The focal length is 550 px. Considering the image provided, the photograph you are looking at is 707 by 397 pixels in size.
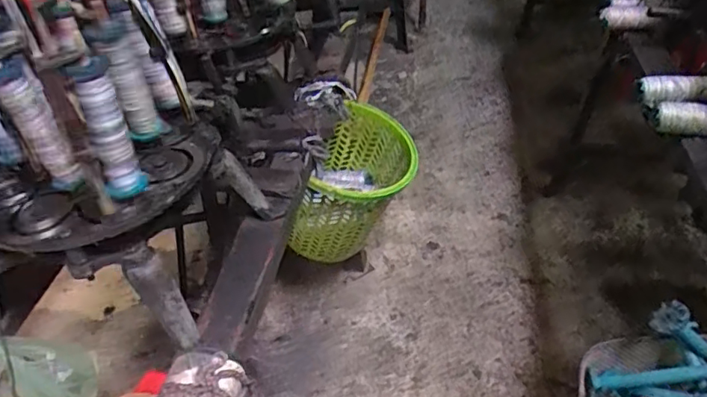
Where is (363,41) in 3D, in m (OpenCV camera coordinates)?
(0.045, -0.706, 2.438)

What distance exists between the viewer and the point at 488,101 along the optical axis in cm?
216.2

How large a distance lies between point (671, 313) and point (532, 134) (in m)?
1.372

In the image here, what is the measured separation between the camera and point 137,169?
59.2 cm

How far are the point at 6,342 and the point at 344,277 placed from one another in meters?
0.923

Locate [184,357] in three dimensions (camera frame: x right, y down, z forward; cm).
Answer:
(-20.7, 19.4, 67.1)

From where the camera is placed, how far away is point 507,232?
166.3 centimetres

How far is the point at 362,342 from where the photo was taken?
4.620 feet

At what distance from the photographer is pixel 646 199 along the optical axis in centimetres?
169.3

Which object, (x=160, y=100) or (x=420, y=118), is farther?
(x=420, y=118)

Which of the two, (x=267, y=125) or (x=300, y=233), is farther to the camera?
(x=300, y=233)

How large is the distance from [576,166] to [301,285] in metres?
0.968

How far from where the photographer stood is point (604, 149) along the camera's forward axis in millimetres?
1785

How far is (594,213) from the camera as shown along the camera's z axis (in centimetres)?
171.2

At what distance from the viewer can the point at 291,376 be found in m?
1.336

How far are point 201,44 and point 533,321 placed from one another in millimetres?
1067

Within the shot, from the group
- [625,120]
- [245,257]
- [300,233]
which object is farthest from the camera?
[625,120]

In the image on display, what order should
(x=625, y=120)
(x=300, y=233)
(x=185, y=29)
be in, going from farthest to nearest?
(x=625, y=120), (x=300, y=233), (x=185, y=29)

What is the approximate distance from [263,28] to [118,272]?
921 millimetres

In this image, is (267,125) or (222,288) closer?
(222,288)

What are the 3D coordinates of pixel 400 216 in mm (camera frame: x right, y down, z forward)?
(145, 54, 1724)

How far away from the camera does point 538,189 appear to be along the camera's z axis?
1.791 m

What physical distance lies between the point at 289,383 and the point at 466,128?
3.860ft
